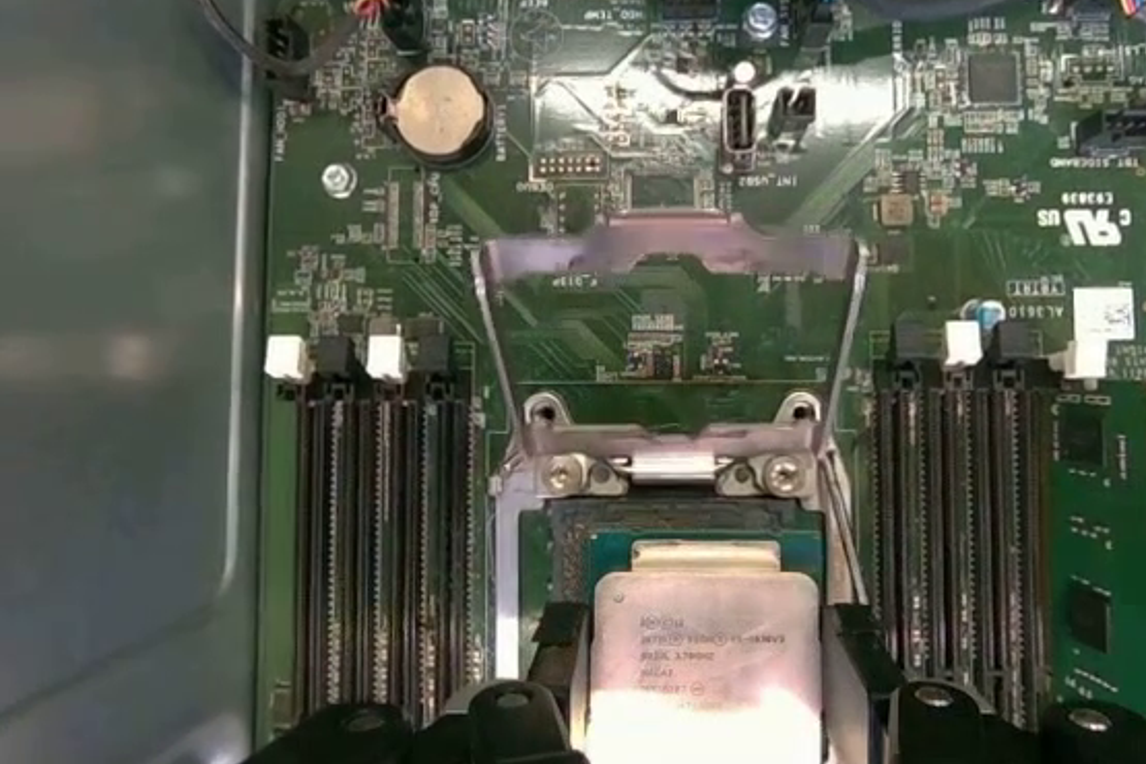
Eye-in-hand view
[request] How should the chip located at 994,71 be displaced, using the camera's left/right, up/down and forward/back directions, so that it sits where the green circuit board located at 938,151 is? [mm] No need to be exact.
[reply] left: 13, down: 18, back: 1
[request] Is the chip too wide to fit in a gripper that opens to 24 millimetres? Return a boolean.
[reply] False
